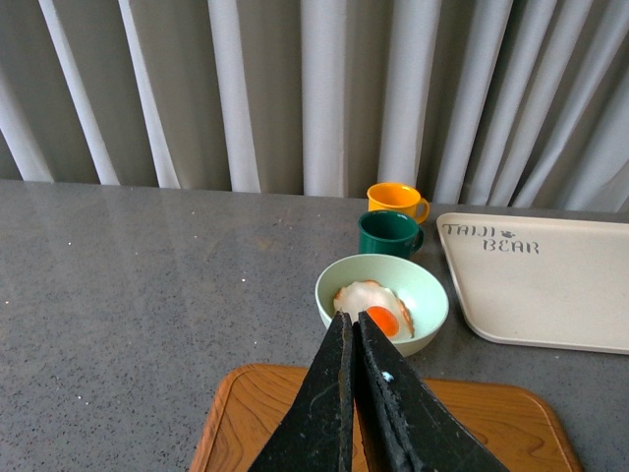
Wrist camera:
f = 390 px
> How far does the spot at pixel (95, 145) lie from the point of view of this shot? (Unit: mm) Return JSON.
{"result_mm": 660}
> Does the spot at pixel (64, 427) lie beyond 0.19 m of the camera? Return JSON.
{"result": true}
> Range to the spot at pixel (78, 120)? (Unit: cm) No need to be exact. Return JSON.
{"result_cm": 68}
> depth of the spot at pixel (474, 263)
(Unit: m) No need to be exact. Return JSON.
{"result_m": 0.53}
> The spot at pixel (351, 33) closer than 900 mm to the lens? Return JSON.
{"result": true}
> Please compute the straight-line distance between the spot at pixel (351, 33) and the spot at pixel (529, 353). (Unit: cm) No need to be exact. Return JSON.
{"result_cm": 45}
